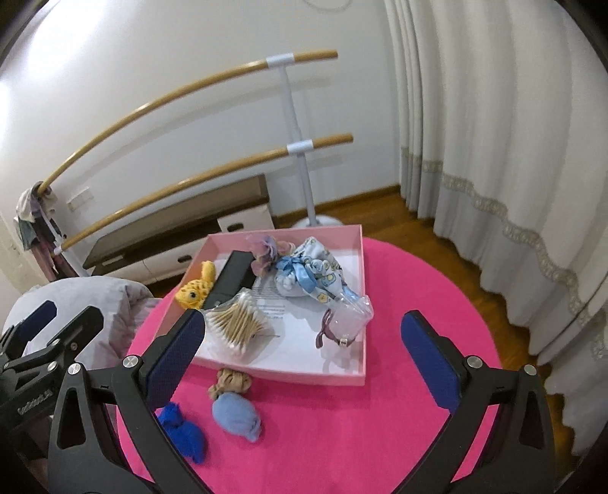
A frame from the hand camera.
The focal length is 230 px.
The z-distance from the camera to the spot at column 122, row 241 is 1235 mm.
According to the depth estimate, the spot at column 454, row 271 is 1113 mm from the camera.
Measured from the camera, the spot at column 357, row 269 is 360 mm away.
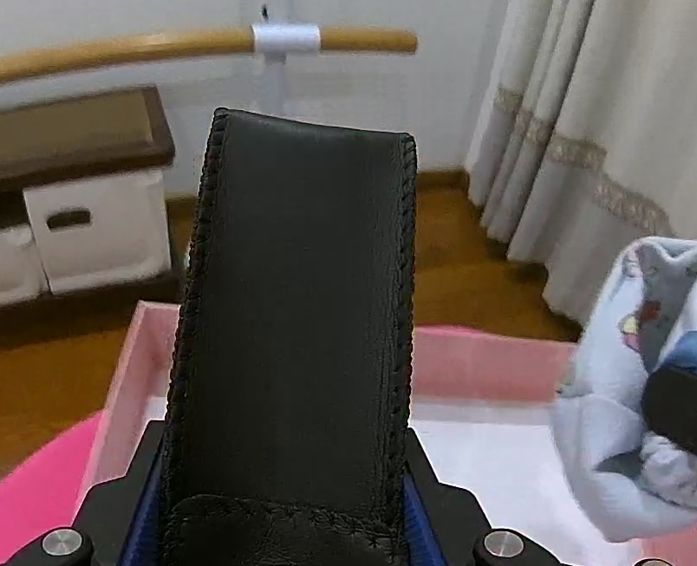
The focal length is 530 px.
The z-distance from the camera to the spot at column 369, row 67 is 1492 mm.
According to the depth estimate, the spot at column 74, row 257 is 1131 mm from the camera.
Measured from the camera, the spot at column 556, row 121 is 1336 mm away.
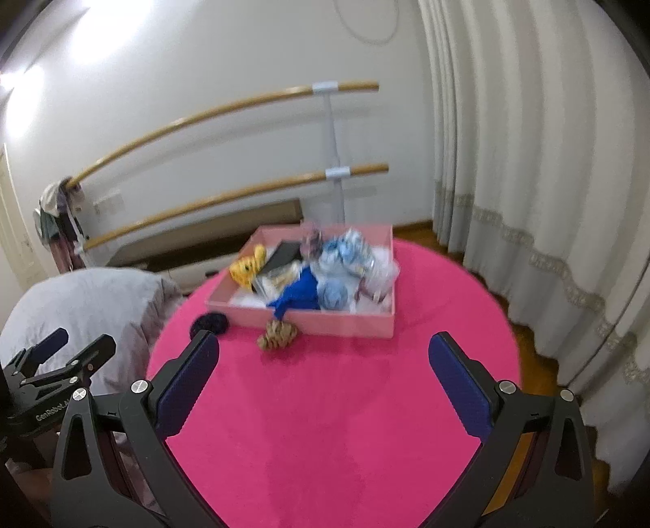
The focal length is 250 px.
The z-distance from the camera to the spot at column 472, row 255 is 1296 mm.
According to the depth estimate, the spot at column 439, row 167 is 1421 mm from the camera.
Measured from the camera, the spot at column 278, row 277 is 394 mm away.
